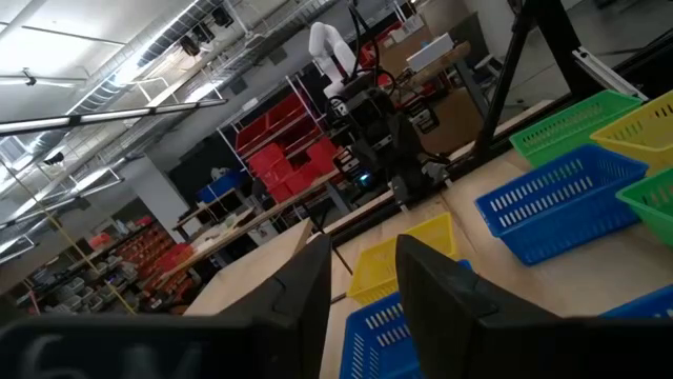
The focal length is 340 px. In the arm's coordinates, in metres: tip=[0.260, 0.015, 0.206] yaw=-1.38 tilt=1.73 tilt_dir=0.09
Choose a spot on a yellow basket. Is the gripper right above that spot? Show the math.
Yellow basket: pixel (433, 230)
Going straight down, the gripper lands: below the picture
Gap right in the picture ~ 0.055 m
Gap up in the picture ~ 0.376 m
Picture right, in the arm's axes = (cos(yaw), sin(yaw)) = (cos(-1.38), sin(-1.38)) = (0.190, -0.982)
Picture up, in the arm's axes = (-sin(yaw), cos(yaw)) = (0.982, 0.190)
Move = gap right * picture right + gap up * picture up = 0.055 * (0.190, -0.982) + 0.376 * (0.982, 0.190) = (0.380, 0.017) m
Target = tip + move = (0.260, 0.015) + (0.380, 0.017) = (0.640, 0.032) m
Length of the move = sqrt(0.380**2 + 0.017**2) = 0.380 m
Lined up (within 0.02 m)? 0.380 >= 0.02, so no
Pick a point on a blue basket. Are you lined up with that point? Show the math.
Blue basket: pixel (557, 208)
Going straight down, the gripper lands: below the picture
Gap right in the picture ~ 0.159 m
Gap up in the picture ~ 0.230 m
Picture right, in the arm's axes = (cos(yaw), sin(yaw)) = (cos(-1.38), sin(-1.38)) = (0.190, -0.982)
Picture up, in the arm's axes = (-sin(yaw), cos(yaw)) = (0.982, 0.190)
Move = gap right * picture right + gap up * picture up = 0.159 * (0.190, -0.982) + 0.230 * (0.982, 0.190) = (0.256, -0.112) m
Target = tip + move = (0.260, 0.015) + (0.256, -0.112) = (0.516, -0.097) m
Length of the move = sqrt(0.256**2 + (-0.112)**2) = 0.279 m
Lined up (within 0.02 m)? 0.279 >= 0.02, so no
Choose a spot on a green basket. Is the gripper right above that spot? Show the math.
Green basket: pixel (646, 195)
Going straight down, the gripper lands: below the picture
Gap right in the picture ~ 0.218 m
Gap up in the picture ~ 0.197 m
Picture right, in the arm's axes = (cos(yaw), sin(yaw)) = (cos(-1.38), sin(-1.38)) = (0.190, -0.982)
Picture up, in the arm's axes = (-sin(yaw), cos(yaw)) = (0.982, 0.190)
Move = gap right * picture right + gap up * picture up = 0.218 * (0.190, -0.982) + 0.197 * (0.982, 0.190) = (0.235, -0.177) m
Target = tip + move = (0.260, 0.015) + (0.235, -0.177) = (0.495, -0.162) m
Length of the move = sqrt(0.235**2 + (-0.177)**2) = 0.294 m
Lined up (within 0.02 m)? 0.294 >= 0.02, so no
